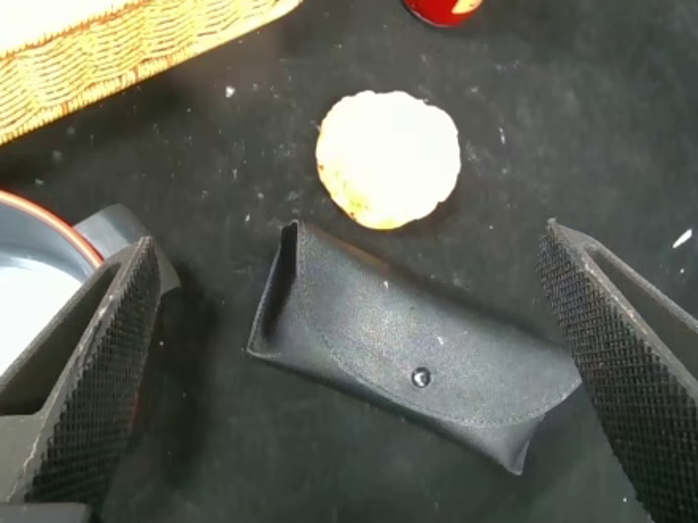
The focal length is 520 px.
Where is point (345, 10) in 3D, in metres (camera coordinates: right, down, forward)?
(-0.003, -0.164, 0.336)

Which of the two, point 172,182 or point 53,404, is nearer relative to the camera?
point 53,404

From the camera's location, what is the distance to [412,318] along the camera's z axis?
253 millimetres

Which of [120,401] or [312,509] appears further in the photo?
[312,509]

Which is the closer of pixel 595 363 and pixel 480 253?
pixel 595 363

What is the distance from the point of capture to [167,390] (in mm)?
244

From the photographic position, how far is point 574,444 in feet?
0.99

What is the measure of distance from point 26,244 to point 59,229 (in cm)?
5.0

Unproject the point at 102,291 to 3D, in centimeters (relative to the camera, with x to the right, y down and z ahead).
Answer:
(-4.7, 0.6, 9.4)

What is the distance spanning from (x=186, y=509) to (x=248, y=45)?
0.849 feet

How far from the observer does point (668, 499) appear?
84 mm

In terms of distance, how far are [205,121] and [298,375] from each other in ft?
0.49

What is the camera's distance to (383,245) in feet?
0.98

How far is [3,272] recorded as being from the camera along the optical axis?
234mm

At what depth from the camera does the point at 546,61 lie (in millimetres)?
376

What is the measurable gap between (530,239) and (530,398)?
10.7 cm

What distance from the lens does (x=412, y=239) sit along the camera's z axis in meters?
0.30
